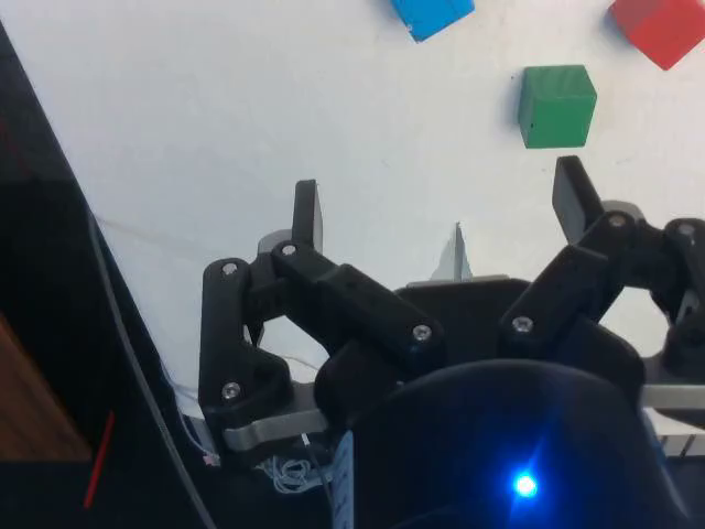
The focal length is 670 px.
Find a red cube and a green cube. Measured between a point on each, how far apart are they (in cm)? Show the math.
Red cube: at (664, 28), depth ≈ 49.1 cm
Green cube: at (559, 96), depth ≈ 53.6 cm
Gap across the image ≈ 7.3 cm
Depth gap = 53.6 − 49.1 = 4.5 cm
Total distance = √(gap across the image² + depth gap²) = √(7.3² + 4.5²) = 8.6 cm
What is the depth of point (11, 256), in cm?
175.9
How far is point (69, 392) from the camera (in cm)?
180.6
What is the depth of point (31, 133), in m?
1.532
